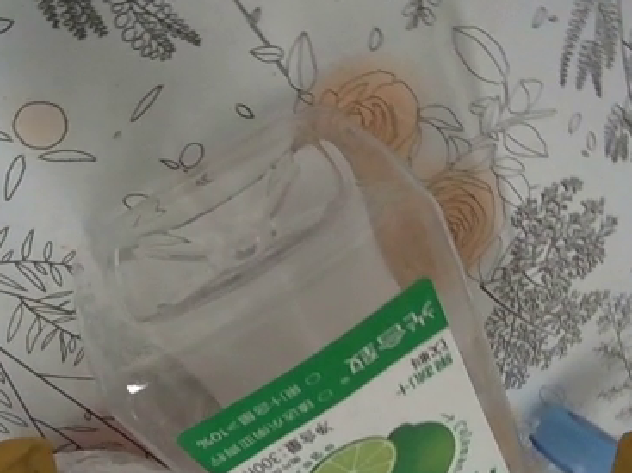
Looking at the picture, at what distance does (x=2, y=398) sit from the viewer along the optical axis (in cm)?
15.0

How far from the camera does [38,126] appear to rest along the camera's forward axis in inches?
4.65

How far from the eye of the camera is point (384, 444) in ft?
0.474

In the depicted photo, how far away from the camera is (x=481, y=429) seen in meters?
0.158

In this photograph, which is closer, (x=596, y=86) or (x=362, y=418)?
(x=362, y=418)

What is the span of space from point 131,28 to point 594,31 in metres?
0.106

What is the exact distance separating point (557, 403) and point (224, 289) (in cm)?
18.5

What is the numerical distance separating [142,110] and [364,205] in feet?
0.146

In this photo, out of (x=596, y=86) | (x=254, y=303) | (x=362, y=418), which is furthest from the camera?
(x=596, y=86)

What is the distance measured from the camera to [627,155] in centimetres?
18.8

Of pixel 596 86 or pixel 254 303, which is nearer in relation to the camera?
pixel 254 303

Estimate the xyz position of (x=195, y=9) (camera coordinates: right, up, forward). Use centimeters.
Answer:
(-2.1, 4.0, 11.7)

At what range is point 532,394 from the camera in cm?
24.4

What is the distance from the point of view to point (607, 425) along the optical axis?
0.286m

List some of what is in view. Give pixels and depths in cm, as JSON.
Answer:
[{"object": "blue cap", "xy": [567, 441], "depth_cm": 23.0}, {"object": "lime-label bottle", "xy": [343, 454], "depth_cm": 14.0}]

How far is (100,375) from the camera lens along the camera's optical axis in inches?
5.58

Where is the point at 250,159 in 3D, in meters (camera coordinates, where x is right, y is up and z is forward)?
(-0.013, 0.016, 0.139)

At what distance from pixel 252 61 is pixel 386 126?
0.118 feet
